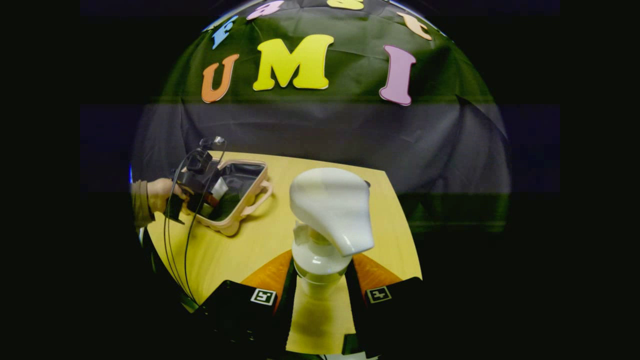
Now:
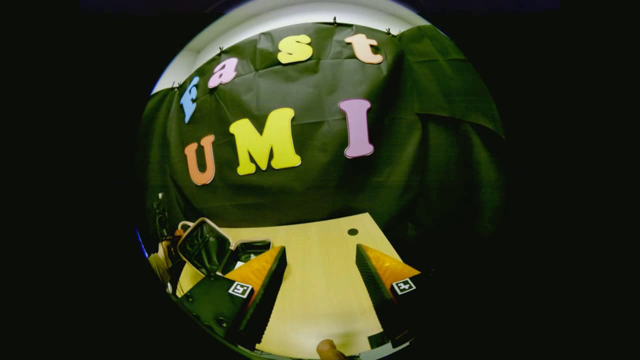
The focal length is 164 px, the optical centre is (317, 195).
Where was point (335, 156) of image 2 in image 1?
[369, 91]
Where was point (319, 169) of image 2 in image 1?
[346, 100]
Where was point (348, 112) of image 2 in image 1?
[392, 57]
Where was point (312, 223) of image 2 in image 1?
[319, 159]
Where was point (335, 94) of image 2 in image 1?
[381, 40]
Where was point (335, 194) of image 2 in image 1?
[355, 133]
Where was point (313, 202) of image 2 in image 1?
[328, 135]
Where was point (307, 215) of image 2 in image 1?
[316, 149]
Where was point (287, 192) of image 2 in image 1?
[302, 117]
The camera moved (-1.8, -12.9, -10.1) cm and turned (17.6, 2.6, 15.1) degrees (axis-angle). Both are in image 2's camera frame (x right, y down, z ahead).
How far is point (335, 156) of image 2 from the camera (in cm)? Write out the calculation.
Same point in image 1: (369, 91)
Lens distortion: too large to triangulate
Depth: about 78.8 cm
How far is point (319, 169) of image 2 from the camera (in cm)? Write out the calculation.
Same point in image 1: (346, 100)
Lens distortion: too large to triangulate
Depth: about 80.4 cm
